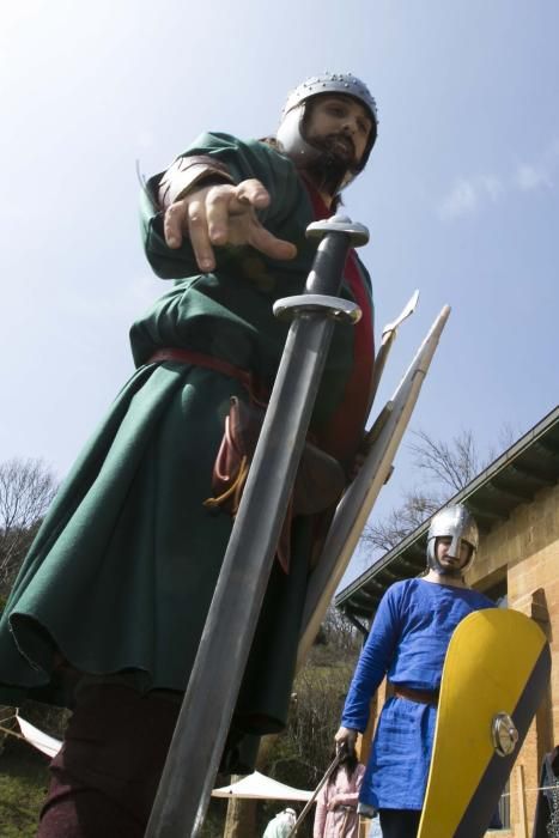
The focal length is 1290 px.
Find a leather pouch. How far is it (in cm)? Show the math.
Location: (237, 466)
Edge pixels: (222, 441), (329, 506)
Span in the image = √((329 - 222)² + (506 - 441)²) = 125 px
Actual span ≈ 26.3 cm
Distance from the camera = focal length × actual span / span in the image = 1290 × 26.3 / 125 = 271.4 cm
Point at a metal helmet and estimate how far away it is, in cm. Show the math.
Location: (298, 115)
Edge pixels: (283, 147), (365, 84)
Span in the image = √((365 - 283)² + (147 - 84)²) = 103 px
Actual span ≈ 26.4 cm
Distance from the camera = focal length × actual span / span in the image = 1290 × 26.4 / 103 = 330.6 cm
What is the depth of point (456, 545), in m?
4.392
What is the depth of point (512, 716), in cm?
379.5
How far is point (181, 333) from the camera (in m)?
2.814
